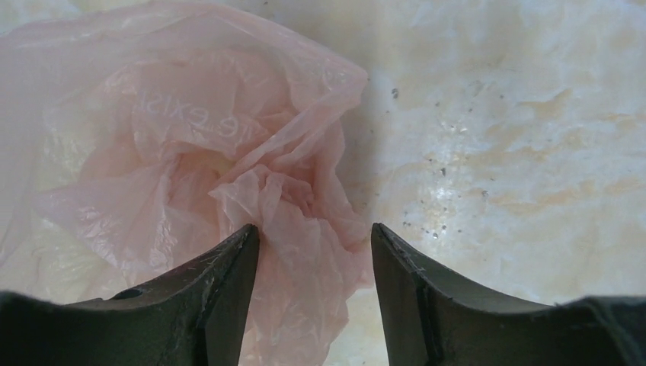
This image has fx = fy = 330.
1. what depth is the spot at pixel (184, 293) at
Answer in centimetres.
Looks like 7.4 cm.
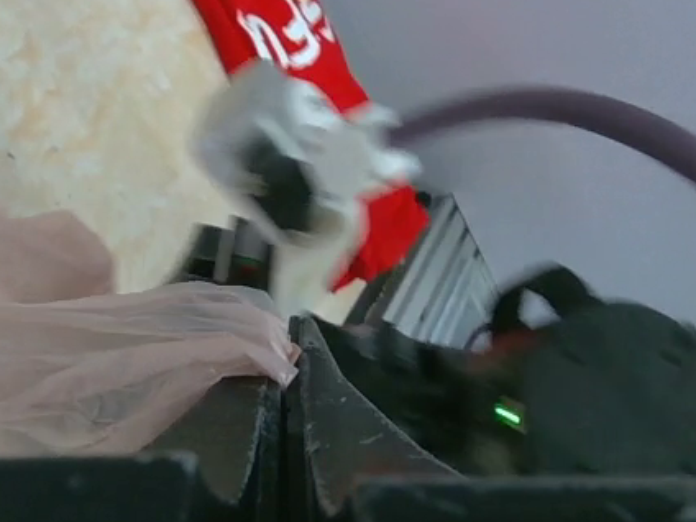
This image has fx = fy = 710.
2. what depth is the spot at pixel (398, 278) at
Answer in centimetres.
Looks like 67.2 cm.
